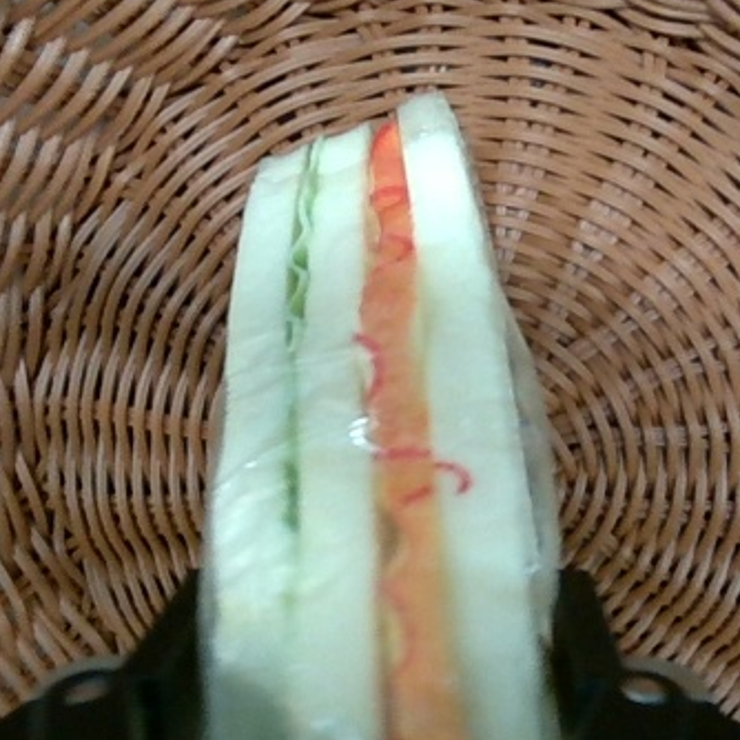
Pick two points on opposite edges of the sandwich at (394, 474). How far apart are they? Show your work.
Real size ≈ 5.5 cm
Edge pixels: (214, 476), (553, 473)
Size in the image = √((553 - 214)² + (476 - 473)²) = 339 px
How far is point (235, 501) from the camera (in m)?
0.133
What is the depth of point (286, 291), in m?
0.155
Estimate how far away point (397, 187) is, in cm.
16.1
